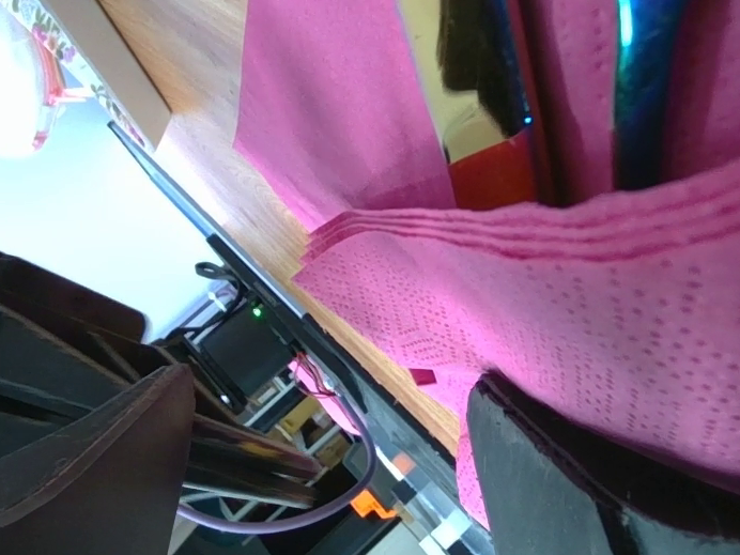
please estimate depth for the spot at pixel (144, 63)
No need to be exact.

263mm

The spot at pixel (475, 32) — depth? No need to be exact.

73mm

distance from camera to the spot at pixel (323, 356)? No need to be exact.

487mm

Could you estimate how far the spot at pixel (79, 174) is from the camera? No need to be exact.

726mm

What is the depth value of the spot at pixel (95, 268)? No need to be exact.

810mm

